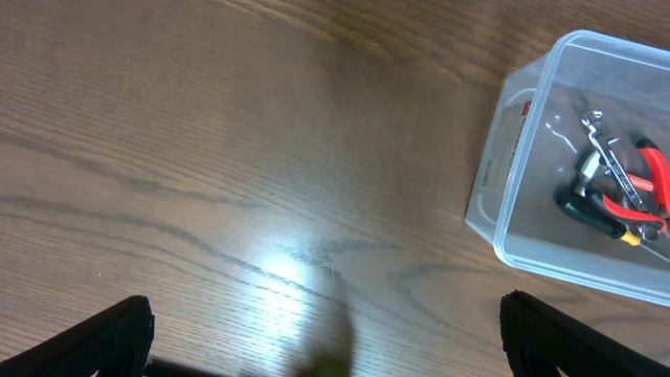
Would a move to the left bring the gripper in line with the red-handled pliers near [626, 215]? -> no
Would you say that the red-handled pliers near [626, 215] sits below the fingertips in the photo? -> no
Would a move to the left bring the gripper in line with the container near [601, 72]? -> no
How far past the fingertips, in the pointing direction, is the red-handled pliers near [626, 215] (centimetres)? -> roughly 23.3cm
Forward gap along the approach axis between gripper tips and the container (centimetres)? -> roughly 24.1cm
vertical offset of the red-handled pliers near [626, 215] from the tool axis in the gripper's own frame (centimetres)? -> down: 10.6cm
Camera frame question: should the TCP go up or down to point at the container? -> up
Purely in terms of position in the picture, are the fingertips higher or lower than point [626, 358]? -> higher
